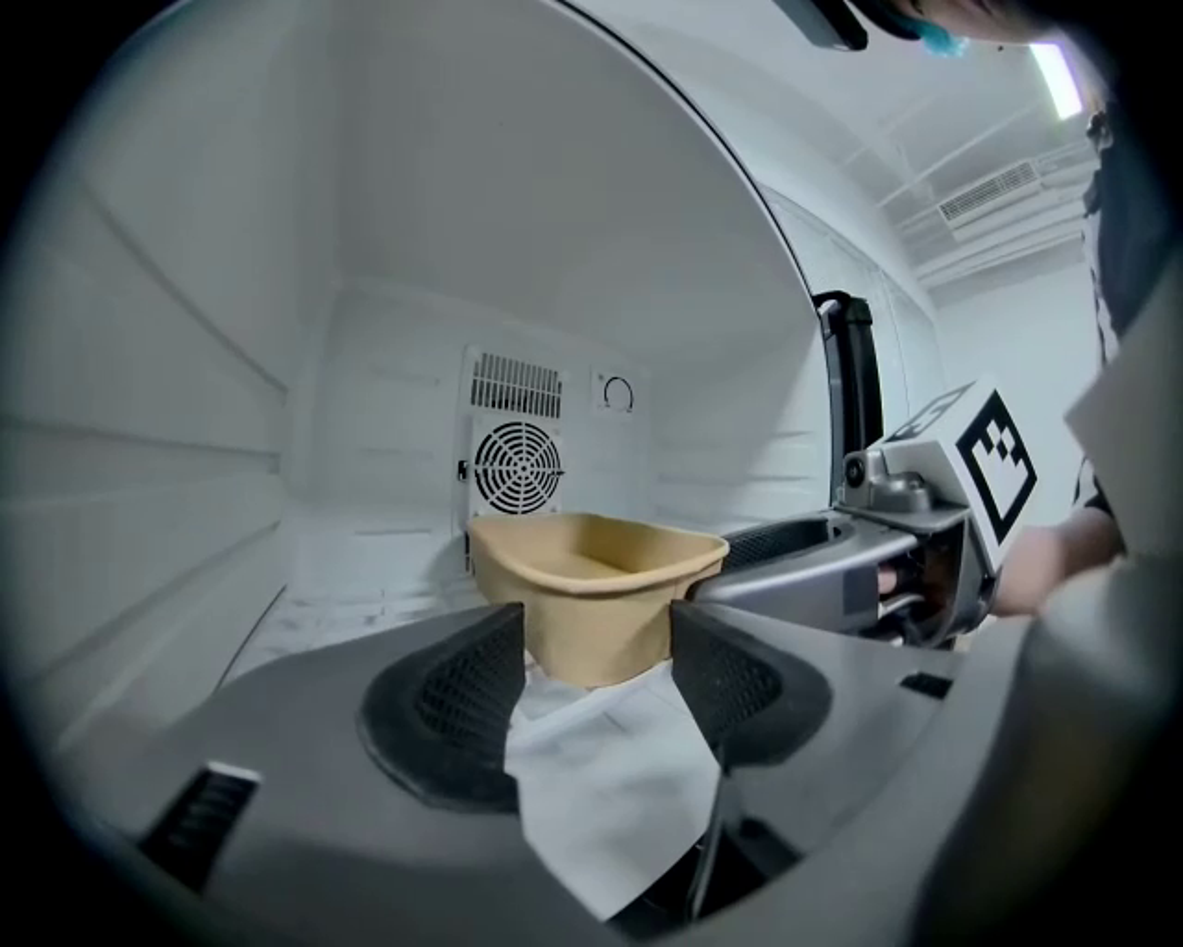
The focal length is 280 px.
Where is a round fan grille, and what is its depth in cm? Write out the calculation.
Position in the image: (514, 465)
Endpoints: (486, 436), (548, 499)
Apparent size = √((548 - 486)² + (499 - 436)²) = 88 px
True size ≈ 7.9 cm
Distance = focal length · true size / apparent size = 280 · 7.9 / 88 = 25.1 cm
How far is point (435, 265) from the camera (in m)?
0.147
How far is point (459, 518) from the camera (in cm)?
21.0
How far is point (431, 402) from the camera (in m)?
0.194
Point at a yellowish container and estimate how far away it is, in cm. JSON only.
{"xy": [597, 583], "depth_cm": 8.5}
